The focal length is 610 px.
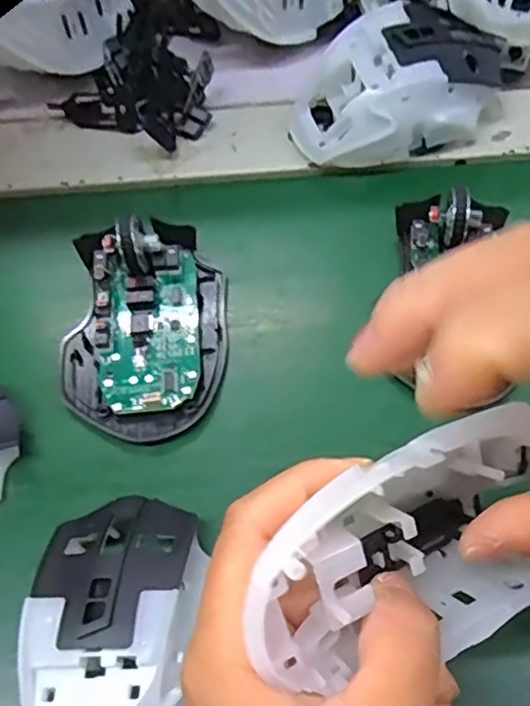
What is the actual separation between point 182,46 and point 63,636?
35.2cm

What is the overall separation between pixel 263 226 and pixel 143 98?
88mm

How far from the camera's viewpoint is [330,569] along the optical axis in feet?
0.50

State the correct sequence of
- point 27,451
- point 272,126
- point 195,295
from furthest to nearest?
point 272,126
point 195,295
point 27,451

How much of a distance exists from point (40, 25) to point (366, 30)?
16.7 centimetres

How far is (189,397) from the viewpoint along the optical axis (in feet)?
0.93

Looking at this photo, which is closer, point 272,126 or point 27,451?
point 27,451

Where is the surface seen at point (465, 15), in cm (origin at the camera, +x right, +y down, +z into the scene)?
(11.1, -16.9, 35.8)

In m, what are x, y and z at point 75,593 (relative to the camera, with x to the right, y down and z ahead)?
(-0.065, 0.088, 0.215)

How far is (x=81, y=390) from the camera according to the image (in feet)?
0.97

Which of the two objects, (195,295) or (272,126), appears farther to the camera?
(272,126)

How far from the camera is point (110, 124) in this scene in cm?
39.3

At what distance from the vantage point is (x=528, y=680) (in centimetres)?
20.5

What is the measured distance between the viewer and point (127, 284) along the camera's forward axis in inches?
12.45

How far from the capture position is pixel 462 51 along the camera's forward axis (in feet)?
1.14

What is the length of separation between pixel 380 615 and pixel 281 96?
31.7cm

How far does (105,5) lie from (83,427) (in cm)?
25.3

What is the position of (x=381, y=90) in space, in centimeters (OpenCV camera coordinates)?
(6.3, -12.3, 33.8)

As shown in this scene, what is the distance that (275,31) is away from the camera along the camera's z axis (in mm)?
393

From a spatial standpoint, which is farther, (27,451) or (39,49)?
(39,49)

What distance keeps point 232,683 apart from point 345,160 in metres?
0.29

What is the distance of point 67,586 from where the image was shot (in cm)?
21.9

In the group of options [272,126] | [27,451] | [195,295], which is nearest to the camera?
[27,451]
